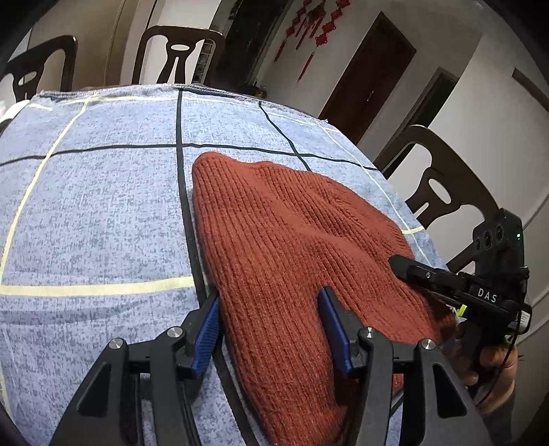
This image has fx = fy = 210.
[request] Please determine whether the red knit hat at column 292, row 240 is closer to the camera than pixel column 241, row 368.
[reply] nope
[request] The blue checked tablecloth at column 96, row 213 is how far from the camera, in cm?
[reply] Depth: 11.6 cm.
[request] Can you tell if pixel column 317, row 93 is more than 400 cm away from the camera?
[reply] nope
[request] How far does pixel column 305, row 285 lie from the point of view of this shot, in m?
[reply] About 0.113 m from the camera.
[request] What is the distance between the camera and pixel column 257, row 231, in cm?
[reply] Roughly 12.5 cm.
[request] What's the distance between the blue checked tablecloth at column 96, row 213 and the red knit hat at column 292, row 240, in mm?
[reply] The distance is about 144 mm.
